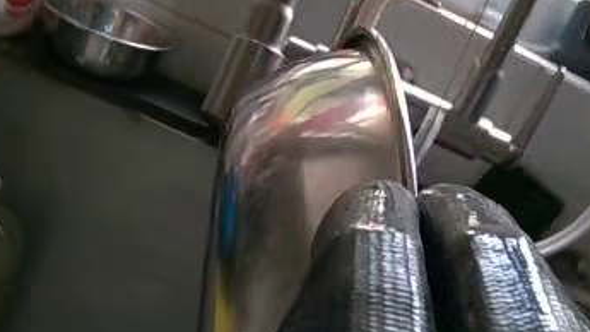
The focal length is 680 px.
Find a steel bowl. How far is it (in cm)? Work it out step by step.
Position in the image: (103, 38)
Edge pixels: (41, 17), (156, 58)
Size in the image = sqrt((156 - 41)**2 + (58 - 17)**2) = 122 px
Actual size ~ 8.0 cm
Distance from the camera = focal length * actual size / size in the image = 680 * 8.0 / 122 = 44.6 cm
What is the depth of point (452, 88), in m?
0.503
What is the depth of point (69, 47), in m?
0.450
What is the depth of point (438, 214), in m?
0.082
